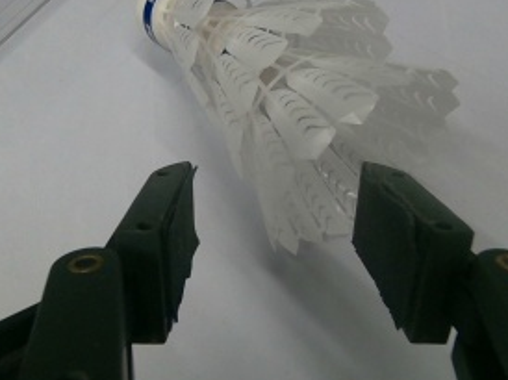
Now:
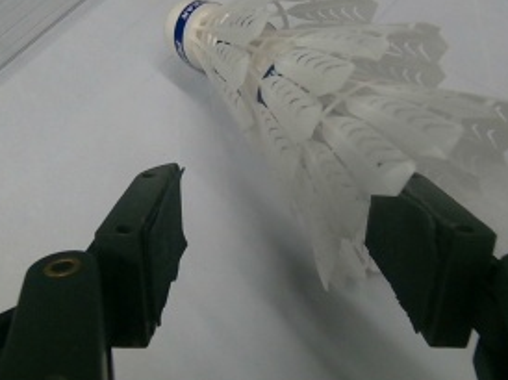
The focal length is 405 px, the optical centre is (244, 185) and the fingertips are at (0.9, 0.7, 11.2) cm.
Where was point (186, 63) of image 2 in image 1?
[158, 45]
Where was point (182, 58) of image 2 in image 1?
[153, 40]
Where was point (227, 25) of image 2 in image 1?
[186, 6]
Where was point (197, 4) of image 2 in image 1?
out of view
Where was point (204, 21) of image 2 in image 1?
[169, 4]
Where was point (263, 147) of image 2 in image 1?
[220, 122]
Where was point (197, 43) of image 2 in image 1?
[163, 26]
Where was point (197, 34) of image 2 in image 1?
[164, 17]
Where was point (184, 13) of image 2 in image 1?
out of view
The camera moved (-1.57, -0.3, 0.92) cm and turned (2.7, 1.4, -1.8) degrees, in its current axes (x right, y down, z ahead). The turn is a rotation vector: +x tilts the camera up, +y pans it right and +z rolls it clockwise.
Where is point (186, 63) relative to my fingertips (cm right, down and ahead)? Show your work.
Same point in image 1: (158, 45)
Lens distortion: small
With the camera's turn undone = (158, 45) rotated by (-2.7, -1.4, 1.8) degrees = (153, 63)
Disparity in x = 153 - 186 = -33 px
Pixels from centre = 153 - 244 = -91 px
Depth = (focal length * move right - pixels from centre * move ahead) / disparity = (405 * (-1.57) - (-91) * 0.92) / (-33) = (-635.85 - (-83.72)) / (-33) = -552.13 / (-33) = 16.7 cm
Right of the camera = (x - centre x) * depth / focal length = (186 - 244) * 16.7 / 405 = -2.4 cm
Down from the camera = (y - centre y) * depth / focal length = (63 - 185) * 16.7 / 405 = -5.0 cm
Offset = (right, down, depth) - fingertips = (-2.4, -5.0, 16.7) - (0.9, 0.7, 11.2) = (-3.3, -5.7, 5.5) cm
Is that point where the fingertips would close? no
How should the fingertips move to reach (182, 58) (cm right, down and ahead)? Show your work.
Same point in image 1: (153, 40)
Lens distortion: small
With the camera's turn undone = (153, 40) rotated by (-2.7, -1.4, 1.8) degrees = (148, 58)
Disparity in x = 148 - 182 = -34 px
Pixels from centre = 148 - 244 = -96 px
Depth = (focal length * move right - pixels from centre * move ahead) / disparity = (405 * (-1.57) - (-96) * 0.92) / (-34) = (-635.85 - (-88.32)) / (-34) = -547.53 / (-34) = 16.1 cm
Right of the camera = (x - centre x) * depth / focal length = (182 - 244) * 16.1 / 405 = -2.5 cm
Down from the camera = (y - centre y) * depth / focal length = (58 - 185) * 16.1 / 405 = -5.0 cm
Offset = (right, down, depth) - fingertips = (-2.5, -5.0, 16.1) - (0.9, 0.7, 11.2) = (-3.4, -5.7, 4.9) cm
Is that point where the fingertips would close? no
